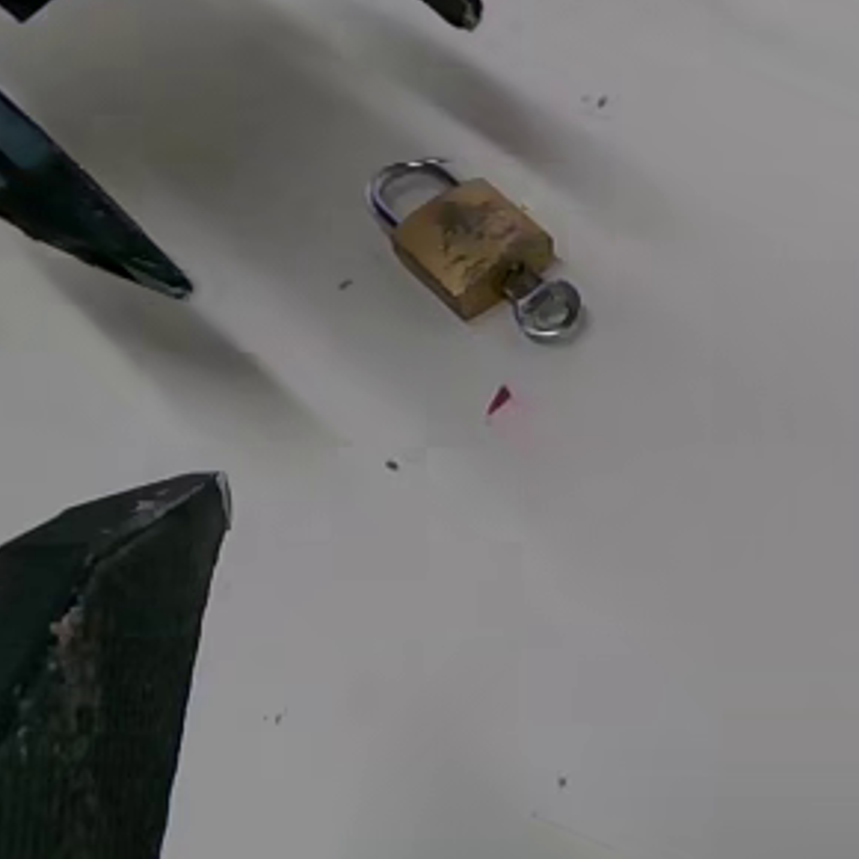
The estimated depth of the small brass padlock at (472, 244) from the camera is 22.9 cm.
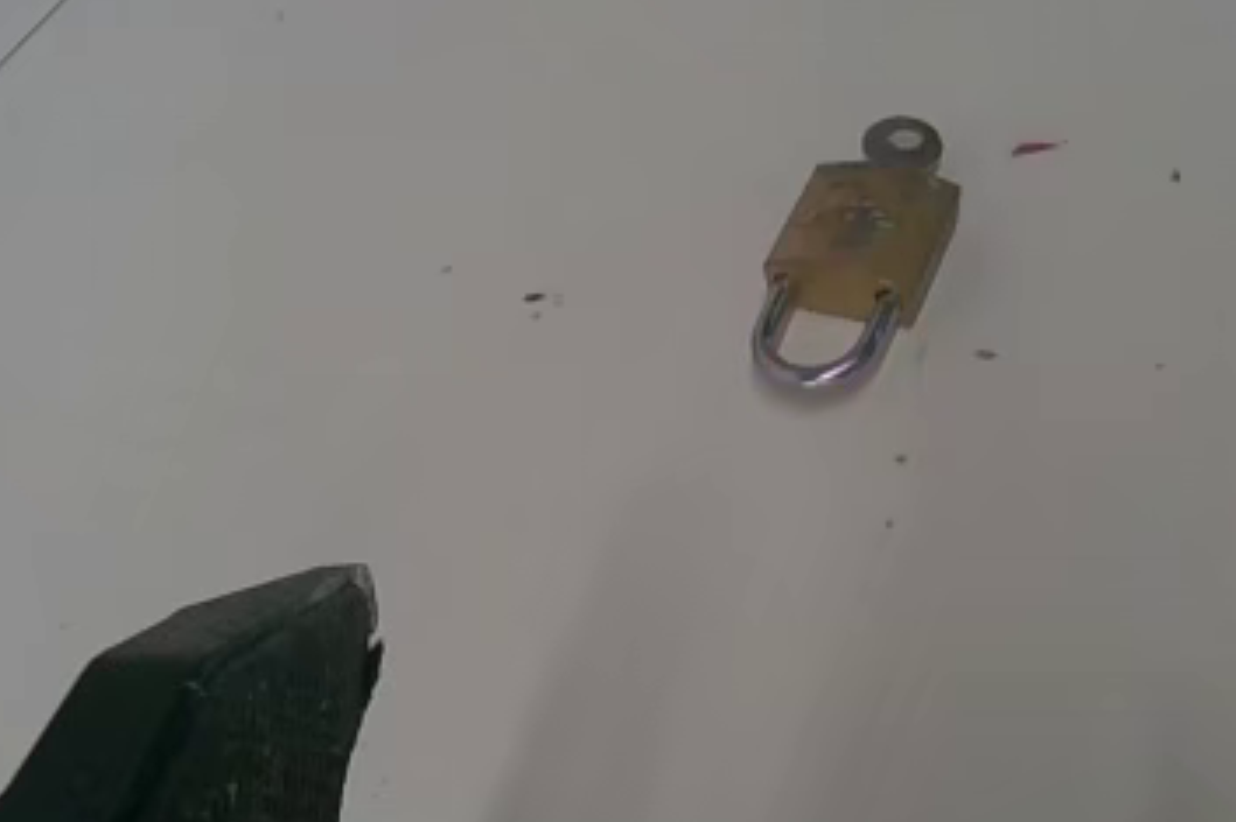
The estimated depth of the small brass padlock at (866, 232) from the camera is 20.1 cm.
